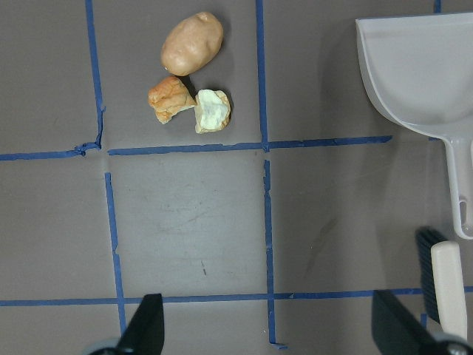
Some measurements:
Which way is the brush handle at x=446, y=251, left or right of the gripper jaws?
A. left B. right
B
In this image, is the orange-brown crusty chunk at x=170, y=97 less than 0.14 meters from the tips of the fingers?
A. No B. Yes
A
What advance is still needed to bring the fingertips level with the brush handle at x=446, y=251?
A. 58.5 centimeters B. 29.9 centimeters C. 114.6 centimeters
B
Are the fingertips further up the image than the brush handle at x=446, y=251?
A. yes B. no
B
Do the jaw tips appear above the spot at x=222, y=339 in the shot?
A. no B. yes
B
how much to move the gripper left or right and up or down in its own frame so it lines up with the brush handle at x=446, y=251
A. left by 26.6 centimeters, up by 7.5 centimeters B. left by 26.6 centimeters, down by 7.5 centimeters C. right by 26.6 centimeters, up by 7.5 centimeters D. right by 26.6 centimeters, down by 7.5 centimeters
D
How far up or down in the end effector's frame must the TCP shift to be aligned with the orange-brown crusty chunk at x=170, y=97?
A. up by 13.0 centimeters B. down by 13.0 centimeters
A
